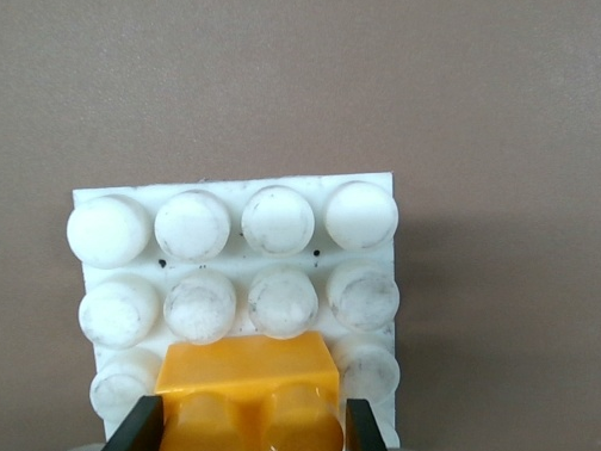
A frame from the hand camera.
the yellow block located at x=245, y=377 separation from fingertips (mm):
18
